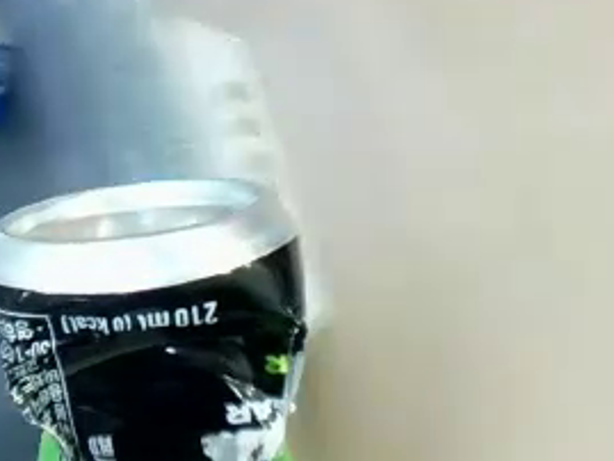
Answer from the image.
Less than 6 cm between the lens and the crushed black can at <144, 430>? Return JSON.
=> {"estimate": false}
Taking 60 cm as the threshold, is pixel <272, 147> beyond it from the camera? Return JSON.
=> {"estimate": false}
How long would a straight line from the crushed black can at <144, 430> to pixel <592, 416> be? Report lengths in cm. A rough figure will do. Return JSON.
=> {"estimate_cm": 27}
